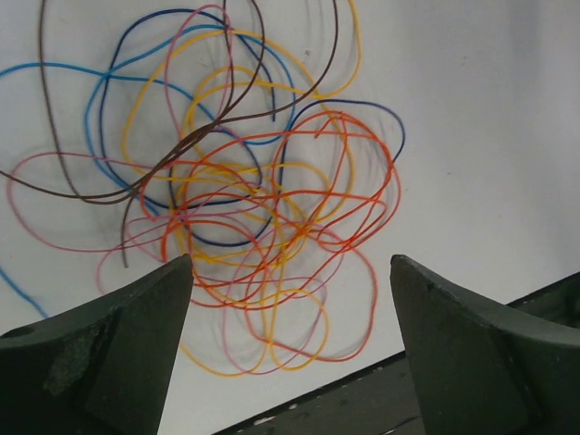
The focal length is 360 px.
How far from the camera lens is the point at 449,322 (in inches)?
3.68

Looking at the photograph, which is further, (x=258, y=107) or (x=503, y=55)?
(x=503, y=55)

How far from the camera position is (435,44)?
0.879 feet

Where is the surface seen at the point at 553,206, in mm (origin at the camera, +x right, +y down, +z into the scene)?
(240, -10, 323)

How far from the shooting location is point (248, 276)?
247mm

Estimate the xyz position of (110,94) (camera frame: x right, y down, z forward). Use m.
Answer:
(-0.109, -0.074, 0.219)

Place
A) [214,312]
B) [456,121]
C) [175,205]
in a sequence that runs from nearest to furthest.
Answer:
[175,205] < [214,312] < [456,121]

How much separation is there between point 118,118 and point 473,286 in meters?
0.307

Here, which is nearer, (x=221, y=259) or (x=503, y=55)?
(x=221, y=259)

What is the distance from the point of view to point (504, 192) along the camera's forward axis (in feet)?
1.006

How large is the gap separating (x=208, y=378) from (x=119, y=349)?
19.7 cm

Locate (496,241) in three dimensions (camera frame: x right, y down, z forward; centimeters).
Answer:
(18.1, 2.1, 31.3)

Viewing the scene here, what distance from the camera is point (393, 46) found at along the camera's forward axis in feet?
0.853

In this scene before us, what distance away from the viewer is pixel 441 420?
99mm

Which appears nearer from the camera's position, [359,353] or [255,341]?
[255,341]

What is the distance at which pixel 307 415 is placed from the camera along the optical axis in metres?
0.290

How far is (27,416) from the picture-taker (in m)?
0.062

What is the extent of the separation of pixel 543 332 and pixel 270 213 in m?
0.198

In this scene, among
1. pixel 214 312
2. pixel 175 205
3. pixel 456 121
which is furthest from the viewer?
pixel 456 121

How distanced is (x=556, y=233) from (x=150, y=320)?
1.197 ft

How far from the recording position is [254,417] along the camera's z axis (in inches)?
11.04

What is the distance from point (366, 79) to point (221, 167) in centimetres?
12.2

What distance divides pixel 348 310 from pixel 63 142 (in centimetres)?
22.9
